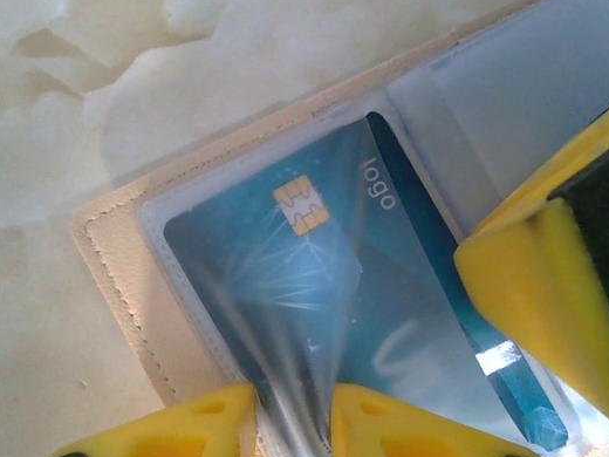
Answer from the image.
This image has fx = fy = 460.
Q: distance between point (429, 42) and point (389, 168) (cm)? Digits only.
4.1

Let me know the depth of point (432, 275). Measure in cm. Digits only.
10.2

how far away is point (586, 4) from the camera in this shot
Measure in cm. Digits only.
13.0

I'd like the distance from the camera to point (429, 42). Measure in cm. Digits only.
12.2

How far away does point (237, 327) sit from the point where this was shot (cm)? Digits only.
9.7

